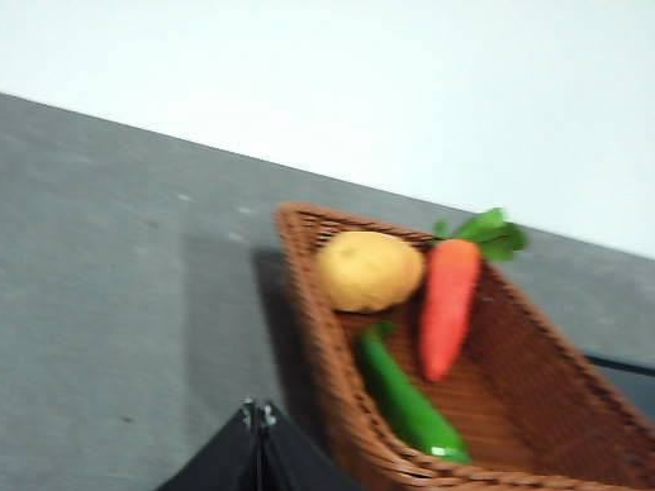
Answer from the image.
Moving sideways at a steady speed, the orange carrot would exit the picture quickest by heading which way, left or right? right
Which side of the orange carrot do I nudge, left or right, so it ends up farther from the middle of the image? left
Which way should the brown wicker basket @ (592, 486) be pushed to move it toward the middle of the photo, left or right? left
